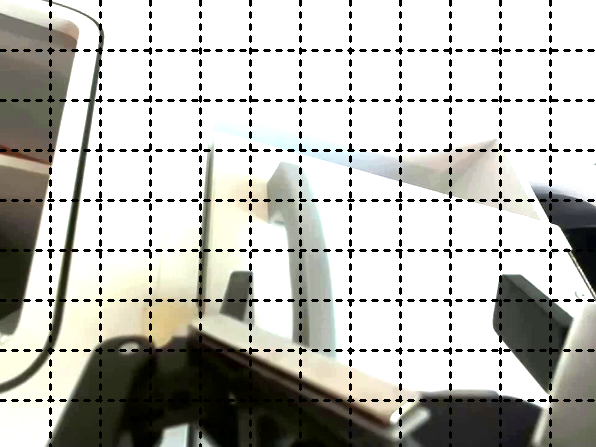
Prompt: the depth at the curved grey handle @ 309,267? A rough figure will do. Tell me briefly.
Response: 16 centimetres from the camera.

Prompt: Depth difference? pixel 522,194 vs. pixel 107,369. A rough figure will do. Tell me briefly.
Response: About 24 centimetres.

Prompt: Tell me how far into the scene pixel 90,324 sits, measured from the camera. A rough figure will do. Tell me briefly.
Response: Pixel 90,324 sits about 15 centimetres away.

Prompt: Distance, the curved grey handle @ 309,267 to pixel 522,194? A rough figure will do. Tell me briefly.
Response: 25 centimetres

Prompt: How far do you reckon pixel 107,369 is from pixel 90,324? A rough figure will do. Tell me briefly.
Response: Close to 5 centimetres.

